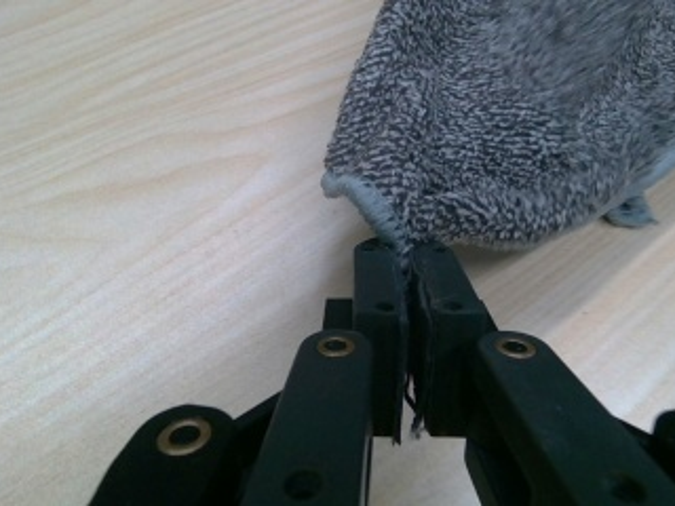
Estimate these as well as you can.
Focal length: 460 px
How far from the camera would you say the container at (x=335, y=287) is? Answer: I can't spot any container.
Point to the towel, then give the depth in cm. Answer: (x=568, y=117), 14.0 cm
